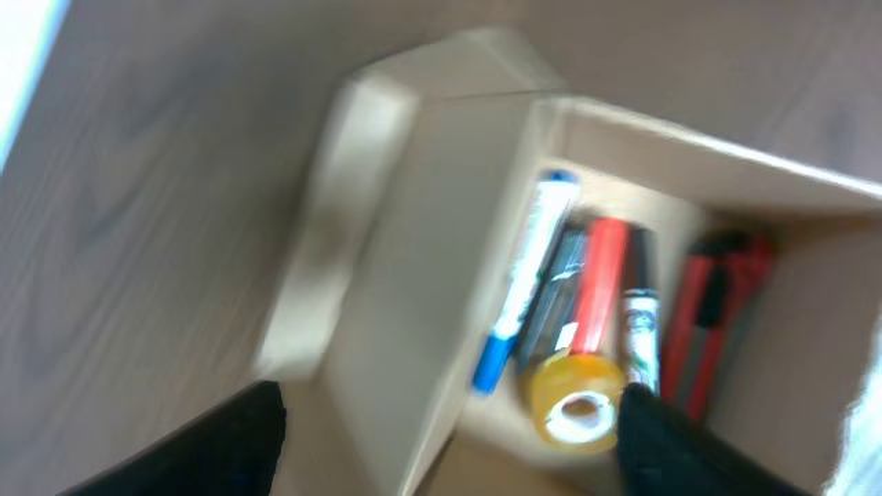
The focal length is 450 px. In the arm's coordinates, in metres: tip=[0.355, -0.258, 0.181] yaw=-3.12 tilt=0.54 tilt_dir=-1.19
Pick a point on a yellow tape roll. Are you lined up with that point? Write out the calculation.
Yellow tape roll: at (576, 383)
Going straight down, the gripper lands at: (501, 319)
Gap right in the image: about 0.041 m
Gap up in the image: about -0.031 m
Image right, in the arm's axes = (cos(yaw), sin(yaw)) = (cos(-3.12), sin(-3.12)) = (-1.000, -0.022)
Image up, in the arm's axes = (-sin(yaw), cos(yaw)) = (0.022, -1.000)
Move = gap right * image right + gap up * image up = 0.041 * (-1.000, -0.022) + (-0.031) * (0.022, -1.000) = (-0.042, 0.030) m
Goal = tip + move = (0.355, -0.258) + (-0.042, 0.030) = (0.313, -0.228) m
Distance to move = sqrt((-0.042)^2 + 0.030^2) = 0.052 m
Lined up (within 0.02 m)? 0.052 >= 0.02, so no
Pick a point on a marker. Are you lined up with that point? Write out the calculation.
Marker: at (556, 197)
Going straight down, the gripper lands at: (501, 319)
Gap right in the image: about 0.032 m
Gap up in the image: about 0.072 m
Image right, in the arm's axes = (cos(yaw), sin(yaw)) = (cos(-3.12), sin(-3.12)) = (-1.000, -0.022)
Image up, in the arm's axes = (-sin(yaw), cos(yaw)) = (0.022, -1.000)
Move = gap right * image right + gap up * image up = 0.032 * (-1.000, -0.022) + 0.072 * (0.022, -1.000) = (-0.030, -0.073) m
Goal = tip + move = (0.355, -0.258) + (-0.030, -0.073) = (0.325, -0.331) m
Distance to move = sqrt((-0.030)^2 + (-0.073)^2) = 0.079 m
Lined up (within 0.02 m)? 0.079 >= 0.02, so no
